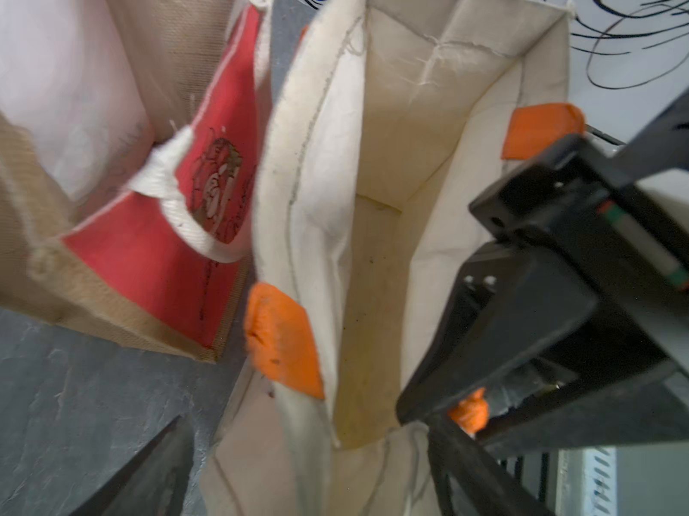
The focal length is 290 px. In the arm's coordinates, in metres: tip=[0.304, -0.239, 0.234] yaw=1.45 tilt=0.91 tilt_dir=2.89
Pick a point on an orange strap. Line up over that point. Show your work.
Orange strap: pixel (277, 325)
Spot straight below the gripper: (311, 422)
Error right in the picture: about -0.014 m
Error up in the picture: about 0.030 m
Picture right, in the arm's axes = (cos(yaw), sin(yaw)) = (cos(1.45), sin(1.45)) = (0.121, 0.993)
Picture up, in the arm's axes = (-sin(yaw), cos(yaw)) = (-0.993, 0.121)
Move = error right * picture right + error up * picture up = -0.014 * (0.121, 0.993) + 0.030 * (-0.993, 0.121) = (-0.031, -0.010) m
New position = tip + move = (0.304, -0.239) + (-0.031, -0.010) = (0.273, -0.249) m
Length of the move = sqrt((-0.031)^2 + (-0.010)^2) = 0.033 m
Lined up before the move (within 0.02 m)? 0.033 >= 0.02, so no
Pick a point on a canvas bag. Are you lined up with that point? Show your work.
Canvas bag: pixel (409, 83)
Spot straight below the gripper: (311, 422)
Error right in the picture: about 0.088 m
Error up in the picture: about 0.231 m
Picture right, in the arm's axes = (cos(yaw), sin(yaw)) = (cos(1.45), sin(1.45)) = (0.121, 0.993)
Picture up, in the arm's axes = (-sin(yaw), cos(yaw)) = (-0.993, 0.121)
Move = error right * picture right + error up * picture up = 0.088 * (0.121, 0.993) + 0.231 * (-0.993, 0.121) = (-0.219, 0.115) m
New position = tip + move = (0.304, -0.239) + (-0.219, 0.115) = (0.085, -0.124) m
Length of the move = sqrt((-0.219)^2 + 0.115^2) = 0.247 m
Lined up (within 0.02 m)? 0.247 >= 0.02, so no
